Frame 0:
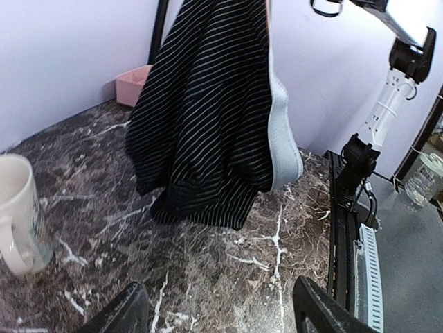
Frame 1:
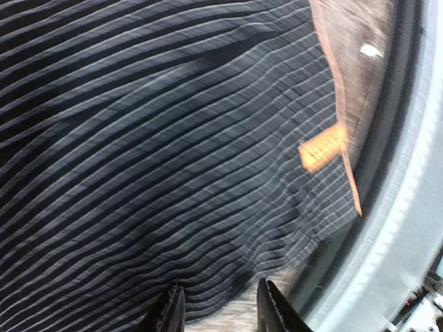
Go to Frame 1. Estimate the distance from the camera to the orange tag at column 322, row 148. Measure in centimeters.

Its depth is about 10.3 cm.

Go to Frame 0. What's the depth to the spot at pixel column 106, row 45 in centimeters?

About 60.0 cm from the camera.

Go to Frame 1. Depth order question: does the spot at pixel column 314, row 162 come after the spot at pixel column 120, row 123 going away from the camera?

yep

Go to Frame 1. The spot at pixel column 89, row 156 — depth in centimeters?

Roughly 6.7 cm.

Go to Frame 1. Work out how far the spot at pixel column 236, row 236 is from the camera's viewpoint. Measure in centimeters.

I'd estimate 9.7 cm.

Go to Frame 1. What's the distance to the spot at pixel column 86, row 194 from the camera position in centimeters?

Somewhere near 7.0 cm.

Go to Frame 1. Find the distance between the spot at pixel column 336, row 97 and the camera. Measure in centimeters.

10.0 cm from the camera.

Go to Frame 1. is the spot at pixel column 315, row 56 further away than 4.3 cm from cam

yep

